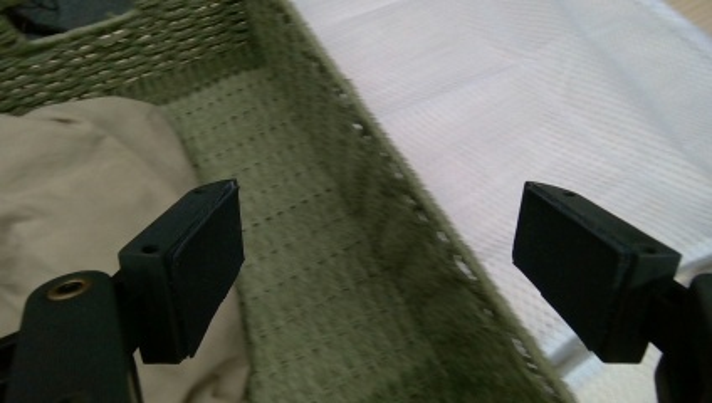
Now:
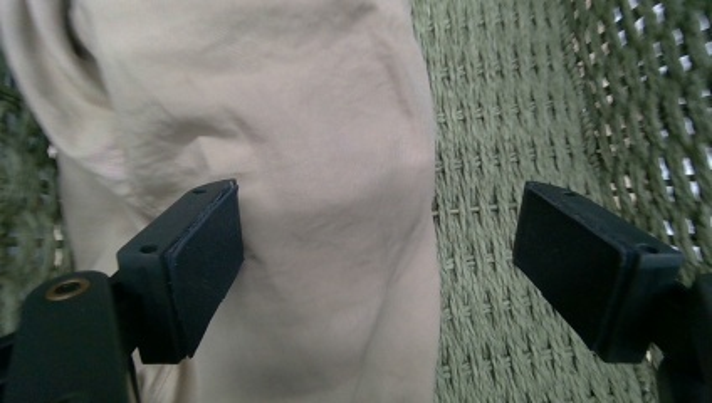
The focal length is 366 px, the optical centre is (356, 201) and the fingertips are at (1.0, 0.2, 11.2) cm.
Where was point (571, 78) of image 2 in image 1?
[297, 125]
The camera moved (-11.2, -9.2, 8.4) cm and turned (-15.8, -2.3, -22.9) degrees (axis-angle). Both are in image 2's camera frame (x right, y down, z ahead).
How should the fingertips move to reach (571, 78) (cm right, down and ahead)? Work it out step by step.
In image 1: (297, 125)
Lens distortion: small
Without the rotation = (297, 125) rotated by (15.8, 2.3, 22.9) degrees = (365, -3)
Parallax in x = 365 - 571 = -206 px
Pixels from centre = 365 - 356 = 9 px
Depth = (focal length · move right - pixels from centre · move ahead) / parallax = (366 · (-11.2) - 9 · 8.4) / (-206) = (-4099.2 - 75.6) / (-206) = -4174.8 / (-206) = 20.3 cm
Right of the camera ≈ 12.1 cm
Down from the camera ≈ -6.9 cm
Offset = (right, down, depth) - fingertips = (12.1, -6.9, 20.3) - (1.0, 0.2, 11.2) = (11.1, -7.1, 9.1) cm
Between the fingers? no
